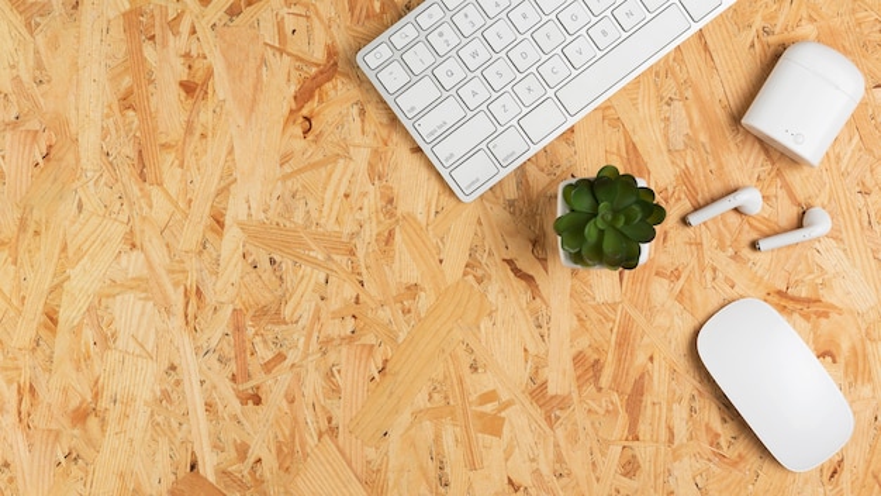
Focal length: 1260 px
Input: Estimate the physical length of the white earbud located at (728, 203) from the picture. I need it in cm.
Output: Roughly 4.6 centimeters.
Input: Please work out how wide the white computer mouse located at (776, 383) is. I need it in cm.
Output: Roughly 5.4 centimeters.
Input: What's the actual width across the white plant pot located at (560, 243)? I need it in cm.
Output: Roughly 5.8 centimeters.
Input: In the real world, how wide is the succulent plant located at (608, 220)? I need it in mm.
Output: Roughly 59 millimeters.
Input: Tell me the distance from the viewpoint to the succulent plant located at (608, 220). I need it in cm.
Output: Roughly 68.8 centimeters.
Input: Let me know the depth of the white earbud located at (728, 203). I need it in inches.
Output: Roughly 28.9 inches.
